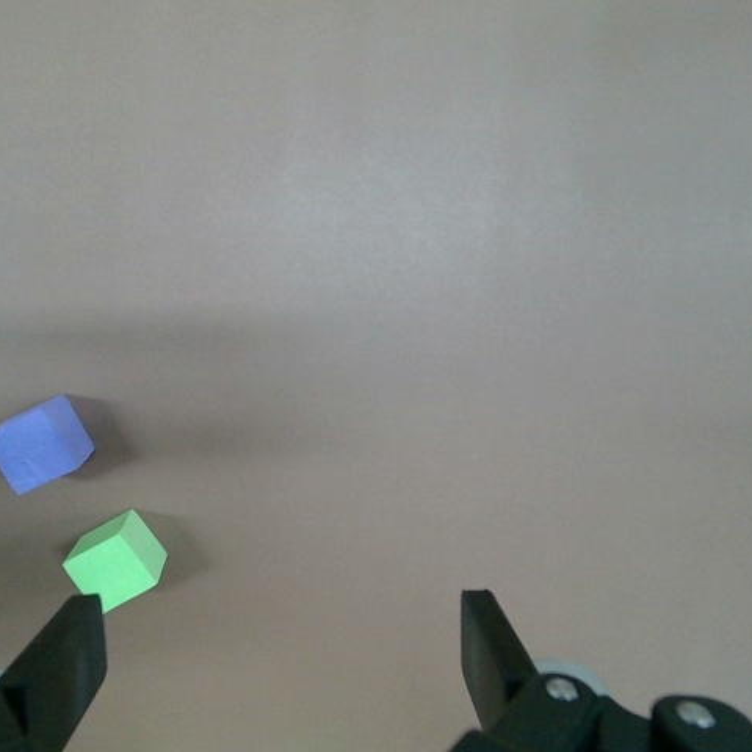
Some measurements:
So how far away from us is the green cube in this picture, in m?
0.533 m

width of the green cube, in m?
0.081 m

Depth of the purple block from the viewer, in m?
0.509 m

